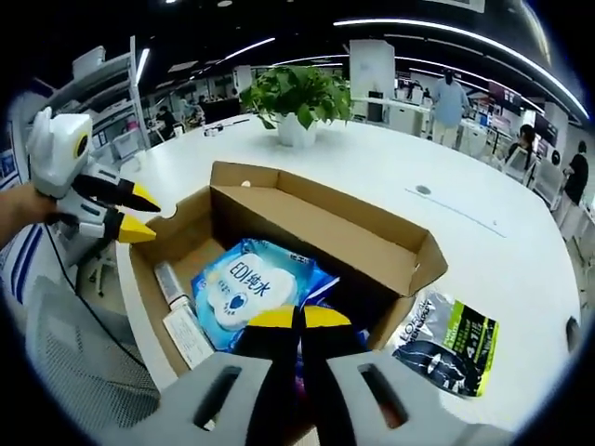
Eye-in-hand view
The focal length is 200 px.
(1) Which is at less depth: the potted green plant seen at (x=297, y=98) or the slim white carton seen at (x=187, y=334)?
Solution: slim white carton
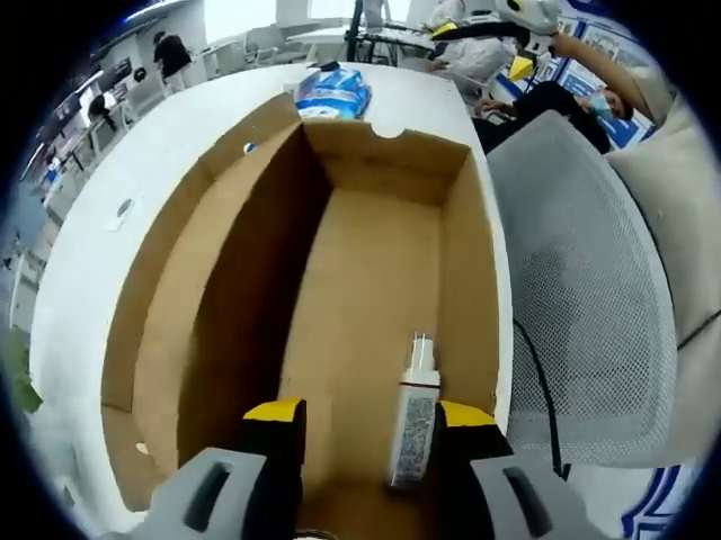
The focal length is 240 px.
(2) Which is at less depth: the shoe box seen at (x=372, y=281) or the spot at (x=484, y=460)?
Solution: spot at (x=484, y=460)
